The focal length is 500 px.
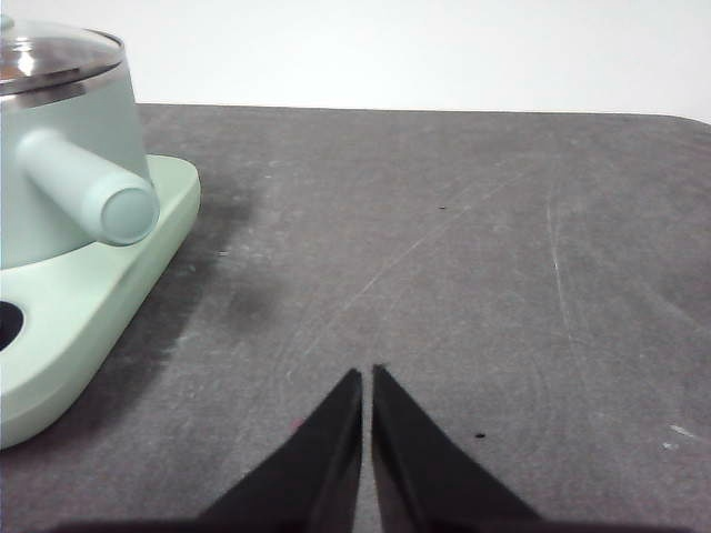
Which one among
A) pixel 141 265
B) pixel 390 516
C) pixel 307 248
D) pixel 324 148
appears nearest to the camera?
pixel 390 516

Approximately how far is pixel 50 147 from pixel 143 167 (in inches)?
3.32

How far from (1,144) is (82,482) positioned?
0.528 ft

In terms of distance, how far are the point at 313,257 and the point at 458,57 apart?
1.357 ft

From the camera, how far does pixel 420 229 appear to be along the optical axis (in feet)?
1.384

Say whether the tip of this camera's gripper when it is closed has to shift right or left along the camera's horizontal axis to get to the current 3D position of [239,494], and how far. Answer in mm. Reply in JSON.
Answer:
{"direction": "left", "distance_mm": 19}

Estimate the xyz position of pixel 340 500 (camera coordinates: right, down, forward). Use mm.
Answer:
(-4, 41, 88)

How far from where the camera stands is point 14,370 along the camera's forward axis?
8.16 inches

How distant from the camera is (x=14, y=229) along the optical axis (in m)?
0.256

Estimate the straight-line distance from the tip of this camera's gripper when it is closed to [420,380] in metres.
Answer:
0.164

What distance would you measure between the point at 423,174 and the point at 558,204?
0.439ft

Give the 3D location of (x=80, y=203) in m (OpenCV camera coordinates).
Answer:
(-0.113, -0.024, 0.201)

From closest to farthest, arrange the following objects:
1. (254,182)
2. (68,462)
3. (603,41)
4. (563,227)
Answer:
(68,462) → (563,227) → (254,182) → (603,41)

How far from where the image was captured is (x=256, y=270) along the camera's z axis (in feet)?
1.201

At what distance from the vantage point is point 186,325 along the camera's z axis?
0.313 metres

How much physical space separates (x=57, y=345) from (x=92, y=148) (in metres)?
0.110

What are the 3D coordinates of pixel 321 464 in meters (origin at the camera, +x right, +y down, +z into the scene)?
(-0.007, 0.032, 0.079)

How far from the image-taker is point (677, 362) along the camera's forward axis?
0.297 metres

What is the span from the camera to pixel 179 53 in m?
0.663

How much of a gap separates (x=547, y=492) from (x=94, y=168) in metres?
0.243

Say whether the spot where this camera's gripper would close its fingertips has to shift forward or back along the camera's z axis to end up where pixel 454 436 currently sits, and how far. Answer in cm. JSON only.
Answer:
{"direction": "forward", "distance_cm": 12.7}

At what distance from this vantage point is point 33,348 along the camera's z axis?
21.8cm

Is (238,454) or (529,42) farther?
(529,42)

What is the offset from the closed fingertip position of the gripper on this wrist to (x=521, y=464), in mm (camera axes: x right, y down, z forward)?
(73, 65, 115)

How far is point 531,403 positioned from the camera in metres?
0.269

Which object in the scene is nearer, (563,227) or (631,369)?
(631,369)

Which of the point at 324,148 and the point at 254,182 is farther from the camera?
the point at 324,148
